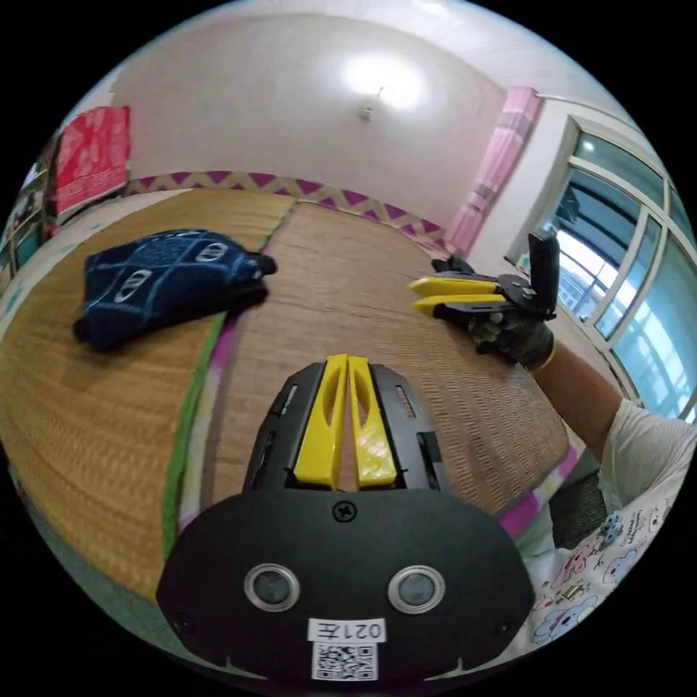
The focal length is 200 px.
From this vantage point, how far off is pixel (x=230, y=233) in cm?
Estimated at 59.9 centimetres.
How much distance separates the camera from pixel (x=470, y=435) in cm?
About 34.6 centimetres.
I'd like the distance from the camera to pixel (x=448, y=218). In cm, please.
It's roughly 172.3 centimetres from the lens.
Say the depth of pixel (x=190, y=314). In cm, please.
Depth: 30.1 centimetres.
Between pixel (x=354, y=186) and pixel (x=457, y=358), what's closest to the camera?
Pixel (x=457, y=358).
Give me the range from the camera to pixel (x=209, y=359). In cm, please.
29.4 centimetres from the camera.
